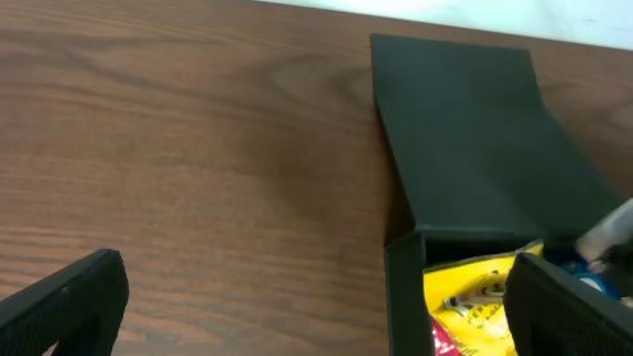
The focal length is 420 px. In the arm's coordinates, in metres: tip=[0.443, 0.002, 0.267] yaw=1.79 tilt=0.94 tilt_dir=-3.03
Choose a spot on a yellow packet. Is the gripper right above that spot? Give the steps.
Yellow packet: at (465, 285)
Spot straight below the gripper: (257, 321)
Error right in the image ≈ 0.140 m
Error up in the image ≈ 0.022 m
Image right, in the arm's axes = (cos(yaw), sin(yaw)) = (cos(1.79), sin(1.79)) = (-0.217, 0.976)
Image up, in the arm's axes = (-sin(yaw), cos(yaw)) = (-0.976, -0.217)
Move = error right * image right + error up * image up = 0.140 * (-0.217, 0.976) + 0.022 * (-0.976, -0.217) = (-0.052, 0.132) m
Target = tip + move = (0.443, 0.002) + (-0.052, 0.132) = (0.391, 0.134) m
Length of the move = sqrt((-0.052)^2 + 0.132^2) = 0.142 m
Lined up (within 0.02 m)? 0.142 >= 0.02, so no
